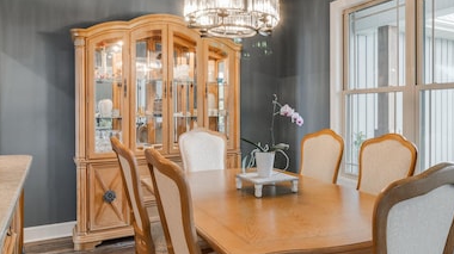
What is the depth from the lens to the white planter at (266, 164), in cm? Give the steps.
Edge pixels: (265, 151), (265, 177)
Physical size parallel to the image plane: about 15.2 cm
Size in the image = 177 - 151 = 26 px
Focal length: about 380 px
Depth = focal length * physical size / size in the image = 380 * 15.2 / 26 = 222.2 cm
